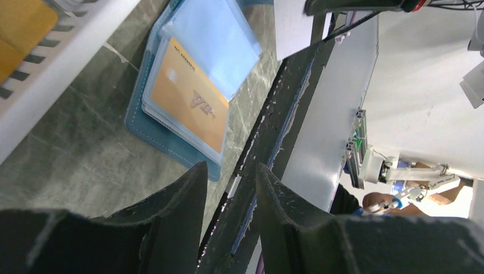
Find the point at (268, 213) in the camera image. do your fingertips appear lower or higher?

higher

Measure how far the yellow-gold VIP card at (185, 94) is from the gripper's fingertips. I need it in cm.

6.8

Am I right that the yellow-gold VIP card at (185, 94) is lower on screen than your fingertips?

no

